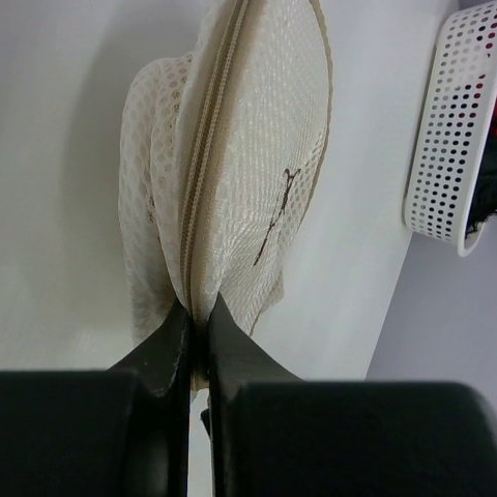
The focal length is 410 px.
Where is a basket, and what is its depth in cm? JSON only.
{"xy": [476, 35], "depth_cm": 50.2}
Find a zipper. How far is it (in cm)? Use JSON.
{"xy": [195, 186], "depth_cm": 10.5}
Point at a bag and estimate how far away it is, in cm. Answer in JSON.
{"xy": [228, 119], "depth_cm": 10.3}
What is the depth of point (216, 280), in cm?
11.8
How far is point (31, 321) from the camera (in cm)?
18.8
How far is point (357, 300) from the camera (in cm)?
53.8
